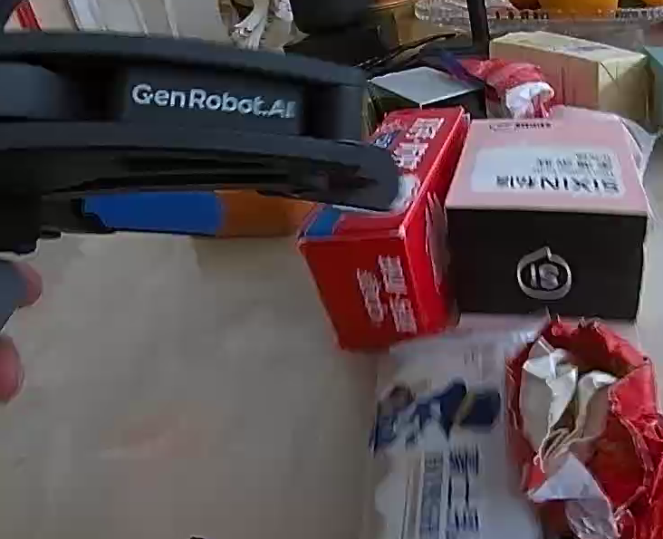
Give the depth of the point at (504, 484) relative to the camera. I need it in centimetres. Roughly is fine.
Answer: In this image, the depth of the point at (504, 484) is roughly 11 cm.
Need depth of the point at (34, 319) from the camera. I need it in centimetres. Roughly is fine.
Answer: The point at (34, 319) appears at a camera distance of 29 cm.
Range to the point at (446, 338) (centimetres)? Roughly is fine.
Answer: The point at (446, 338) has a depth from the camera of 16 cm.
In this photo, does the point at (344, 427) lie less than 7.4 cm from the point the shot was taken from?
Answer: no
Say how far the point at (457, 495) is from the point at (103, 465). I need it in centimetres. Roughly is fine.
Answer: The real-world distance between the point at (457, 495) and the point at (103, 465) is approximately 13 cm.
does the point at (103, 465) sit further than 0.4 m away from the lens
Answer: no
